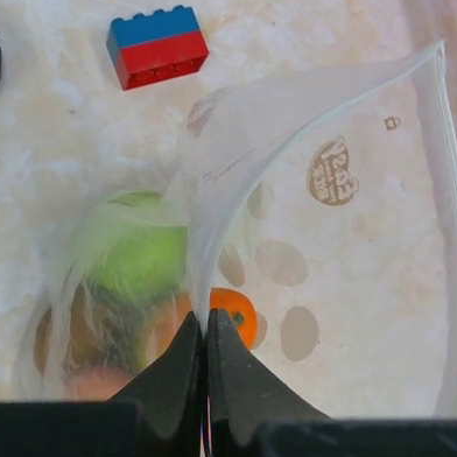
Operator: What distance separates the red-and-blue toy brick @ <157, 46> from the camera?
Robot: Close to 360 millimetres.
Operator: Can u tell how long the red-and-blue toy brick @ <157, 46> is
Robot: It's about 68 millimetres long.
